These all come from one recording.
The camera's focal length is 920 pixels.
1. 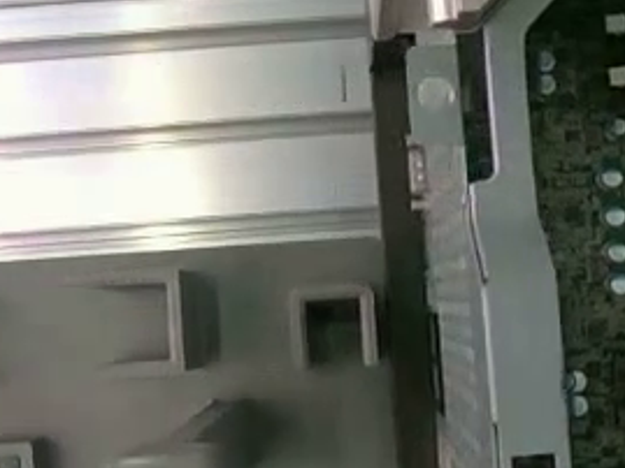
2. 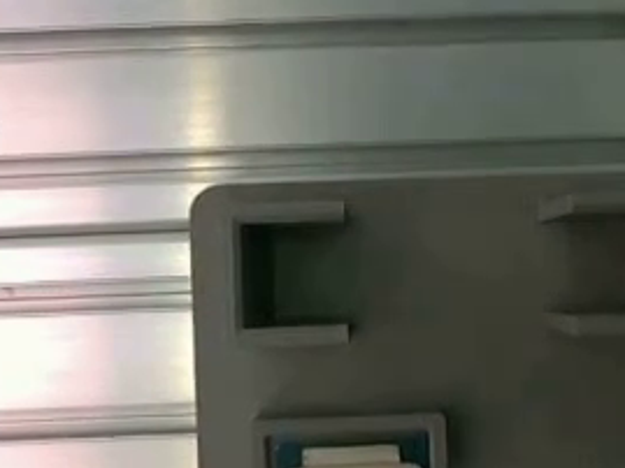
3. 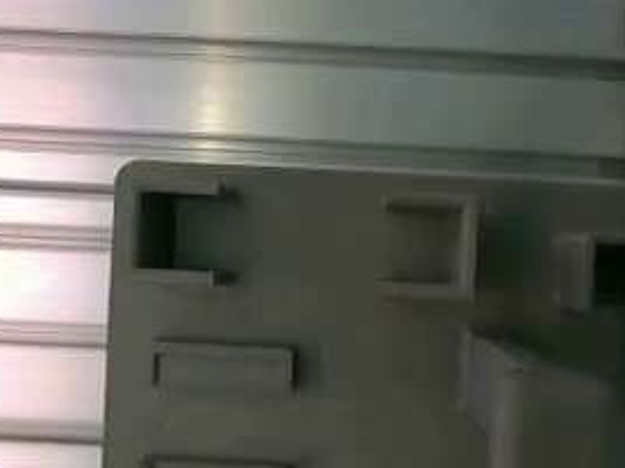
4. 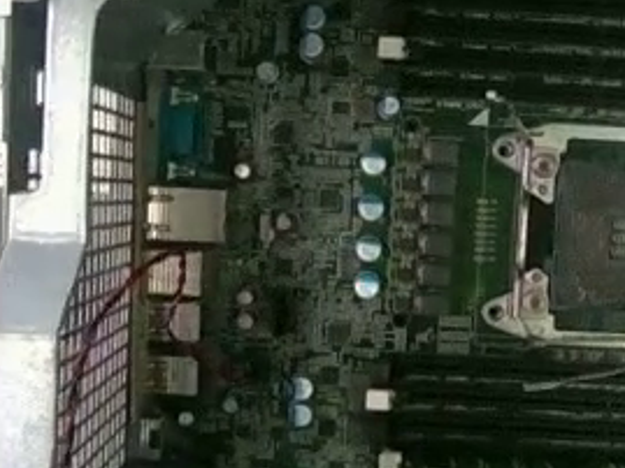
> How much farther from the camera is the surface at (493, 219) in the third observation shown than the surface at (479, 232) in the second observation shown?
9 cm
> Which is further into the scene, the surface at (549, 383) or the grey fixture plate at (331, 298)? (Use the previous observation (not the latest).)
the grey fixture plate at (331, 298)
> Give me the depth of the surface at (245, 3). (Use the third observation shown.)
38 cm
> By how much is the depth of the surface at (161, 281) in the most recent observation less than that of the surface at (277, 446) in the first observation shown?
7 cm
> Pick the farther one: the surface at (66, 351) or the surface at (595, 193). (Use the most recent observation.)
the surface at (595, 193)
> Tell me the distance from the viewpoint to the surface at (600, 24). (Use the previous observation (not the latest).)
37 cm
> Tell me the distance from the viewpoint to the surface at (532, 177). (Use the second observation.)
28 cm
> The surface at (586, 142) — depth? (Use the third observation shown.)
37 cm
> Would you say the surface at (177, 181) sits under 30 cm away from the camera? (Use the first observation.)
no
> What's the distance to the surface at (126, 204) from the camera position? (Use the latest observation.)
27 cm
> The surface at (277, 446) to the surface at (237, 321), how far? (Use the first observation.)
5 cm
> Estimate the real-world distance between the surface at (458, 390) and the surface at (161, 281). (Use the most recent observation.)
11 cm
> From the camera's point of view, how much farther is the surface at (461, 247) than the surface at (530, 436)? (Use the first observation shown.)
3 cm
